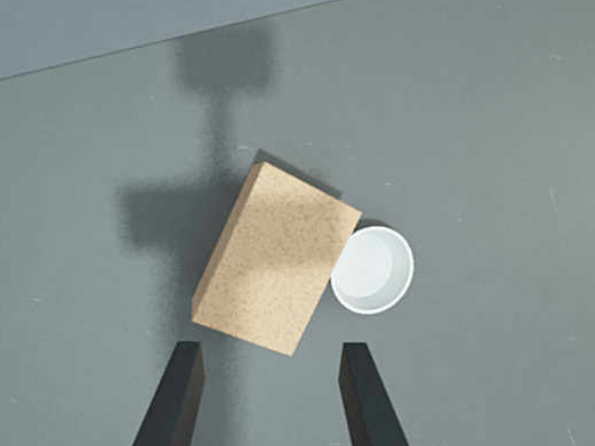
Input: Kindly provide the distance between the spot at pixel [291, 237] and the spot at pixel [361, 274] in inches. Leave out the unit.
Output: 4
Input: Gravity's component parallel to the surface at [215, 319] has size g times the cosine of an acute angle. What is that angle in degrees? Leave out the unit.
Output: 90
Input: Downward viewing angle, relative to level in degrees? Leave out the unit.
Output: 73
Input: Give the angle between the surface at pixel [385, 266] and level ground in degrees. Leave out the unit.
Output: 1
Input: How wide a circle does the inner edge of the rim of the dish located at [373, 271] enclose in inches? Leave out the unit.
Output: 3
